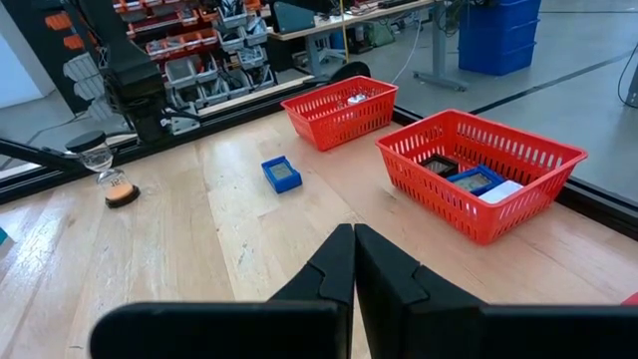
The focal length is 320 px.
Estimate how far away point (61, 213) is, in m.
0.47
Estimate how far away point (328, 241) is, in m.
0.09
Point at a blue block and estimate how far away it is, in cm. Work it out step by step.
Position in the image: (281, 174)
Opposite edges: (267, 180), (294, 168)
Apparent span = sqrt((294 - 267)^2 + (180 - 168)^2) = 30 px
Actual span ≈ 3.9 cm
Depth = focal length * actual span / apparent span = 320 * 3.9 / 30 = 41.6 cm
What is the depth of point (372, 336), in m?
0.08
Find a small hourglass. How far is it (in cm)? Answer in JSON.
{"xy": [106, 170], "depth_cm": 44.0}
